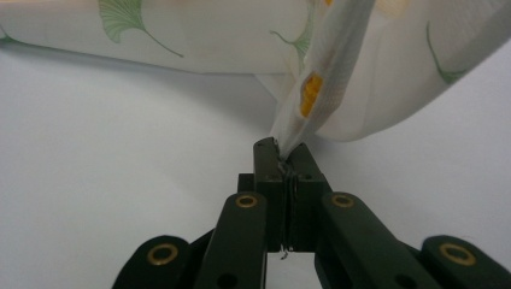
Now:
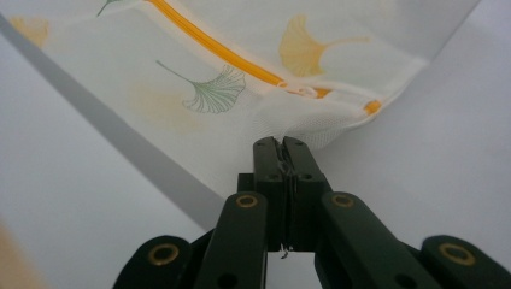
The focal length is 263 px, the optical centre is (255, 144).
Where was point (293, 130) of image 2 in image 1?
hidden
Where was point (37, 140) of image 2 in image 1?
out of view
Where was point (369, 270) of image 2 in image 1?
on the gripper
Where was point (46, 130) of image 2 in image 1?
out of view
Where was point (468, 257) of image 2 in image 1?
on the gripper
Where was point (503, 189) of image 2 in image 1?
out of view
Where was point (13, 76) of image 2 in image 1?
out of view
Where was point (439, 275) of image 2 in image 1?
on the gripper
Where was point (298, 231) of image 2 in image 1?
on the gripper
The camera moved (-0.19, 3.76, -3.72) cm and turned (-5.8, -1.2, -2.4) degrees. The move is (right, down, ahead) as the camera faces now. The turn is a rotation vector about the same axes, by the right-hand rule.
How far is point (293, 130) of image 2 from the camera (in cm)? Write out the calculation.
Match in image 1: hidden, so can't triangulate
Estimated depth ≈ 16.0 cm
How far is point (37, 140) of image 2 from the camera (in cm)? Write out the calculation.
Match in image 1: out of view, so can't triangulate
Estimated depth ≈ 19.3 cm
